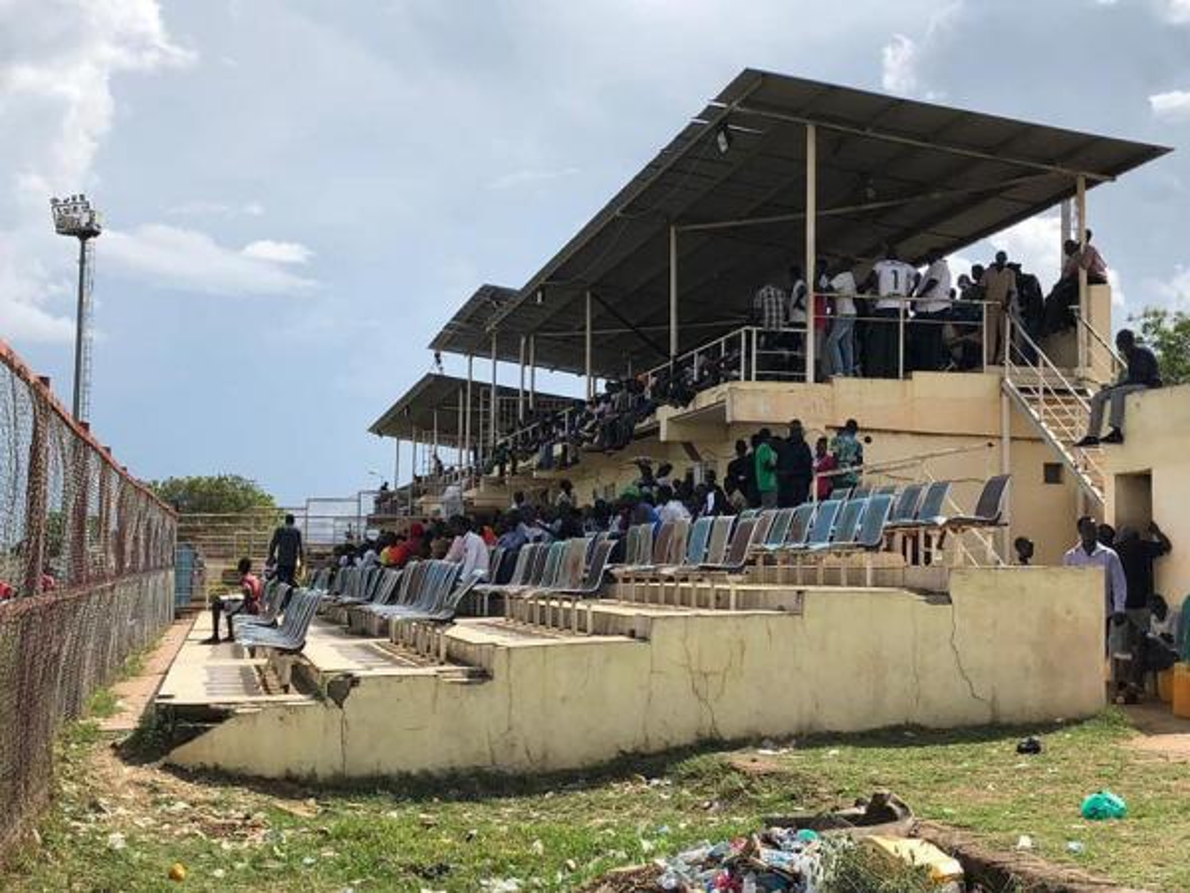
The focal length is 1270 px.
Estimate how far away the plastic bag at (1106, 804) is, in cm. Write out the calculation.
Opposite edges: (1079, 809), (1127, 805)
Physical size: about 24.3 cm
Apparent size = sqrt((1127 - 1079)^2 + (809 - 805)^2) = 48 px
Distance = focal length * physical size / apparent size = 1270 * 24.3 / 48 = 642.9 cm
